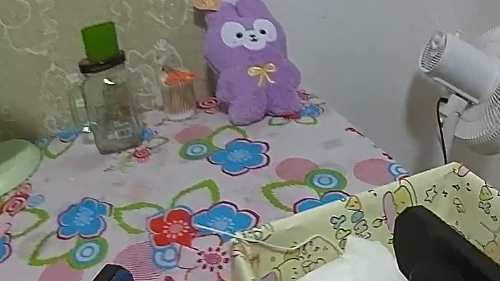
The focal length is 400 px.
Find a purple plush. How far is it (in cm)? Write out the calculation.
Position in the image: (252, 61)
Opposite edges: (212, 69), (287, 51)
Size in pixels = √((287 - 212)² + (69 - 51)²) = 77 px
Actual size ≈ 12.5 cm
Distance from the camera = focal length × actual size / size in pixels = 400 × 12.5 / 77 = 64.9 cm
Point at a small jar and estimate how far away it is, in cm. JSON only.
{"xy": [177, 93], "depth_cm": 62.3}
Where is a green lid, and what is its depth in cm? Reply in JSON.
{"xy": [99, 42], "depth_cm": 49.5}
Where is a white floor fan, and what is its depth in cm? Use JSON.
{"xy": [489, 90], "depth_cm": 74.2}
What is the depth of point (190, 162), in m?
0.528
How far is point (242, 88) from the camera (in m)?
0.602
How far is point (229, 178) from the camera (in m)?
0.489
